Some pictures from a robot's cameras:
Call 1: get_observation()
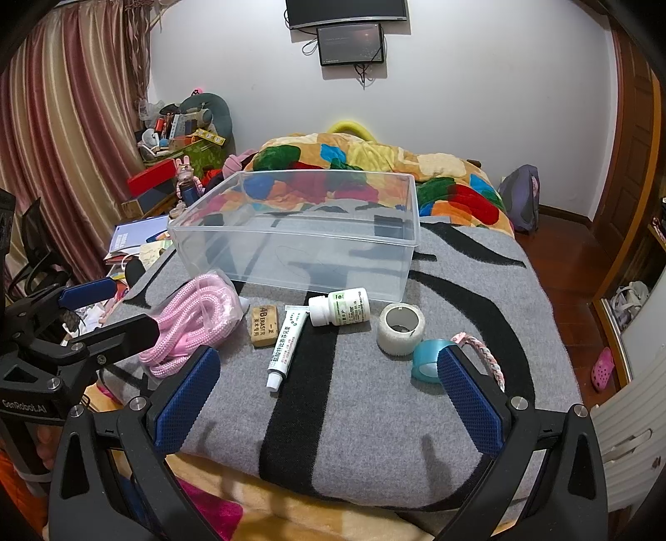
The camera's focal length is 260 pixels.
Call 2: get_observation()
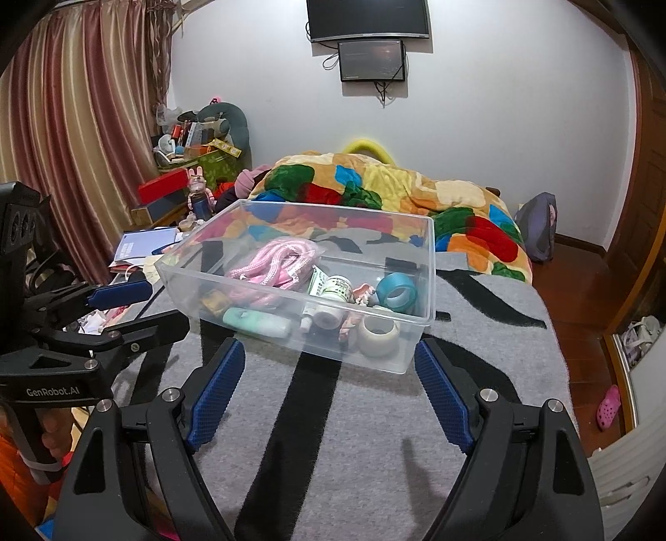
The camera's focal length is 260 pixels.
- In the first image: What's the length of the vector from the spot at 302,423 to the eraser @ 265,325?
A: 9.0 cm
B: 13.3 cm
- A
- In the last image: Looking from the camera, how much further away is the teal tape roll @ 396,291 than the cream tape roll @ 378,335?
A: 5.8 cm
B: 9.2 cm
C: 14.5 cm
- A
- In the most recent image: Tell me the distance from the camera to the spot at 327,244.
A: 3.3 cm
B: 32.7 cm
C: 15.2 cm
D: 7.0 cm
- B
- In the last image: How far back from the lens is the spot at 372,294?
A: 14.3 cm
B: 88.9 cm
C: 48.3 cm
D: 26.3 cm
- D
